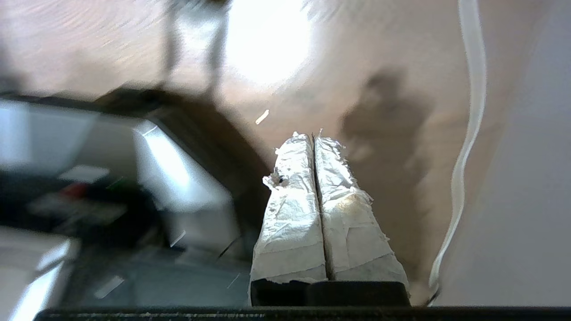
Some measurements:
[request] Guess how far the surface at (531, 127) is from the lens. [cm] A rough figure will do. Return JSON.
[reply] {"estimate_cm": 51}
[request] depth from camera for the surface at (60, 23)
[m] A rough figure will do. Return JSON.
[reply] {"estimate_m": 0.58}
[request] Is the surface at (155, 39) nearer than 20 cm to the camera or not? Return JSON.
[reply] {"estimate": false}
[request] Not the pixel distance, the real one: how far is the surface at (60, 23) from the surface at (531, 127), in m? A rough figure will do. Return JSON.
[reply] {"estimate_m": 0.93}
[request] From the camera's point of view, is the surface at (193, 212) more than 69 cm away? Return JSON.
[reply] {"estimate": false}
